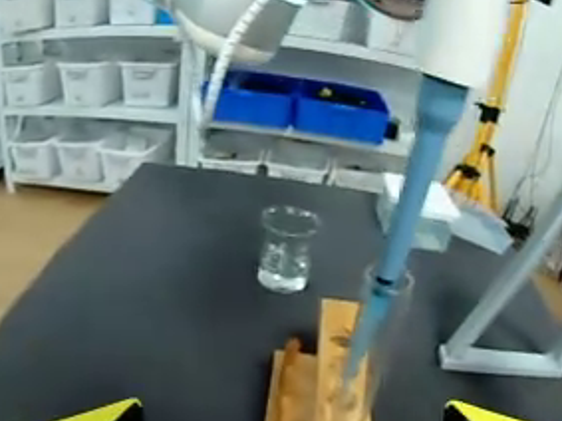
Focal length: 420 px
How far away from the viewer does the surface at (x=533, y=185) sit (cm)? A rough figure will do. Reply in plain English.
I'd say 238 cm.
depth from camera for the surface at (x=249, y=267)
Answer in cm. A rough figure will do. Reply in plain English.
The depth is 52 cm.
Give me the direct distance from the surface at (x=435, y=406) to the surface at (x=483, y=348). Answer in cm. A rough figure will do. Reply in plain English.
That's roughly 12 cm.
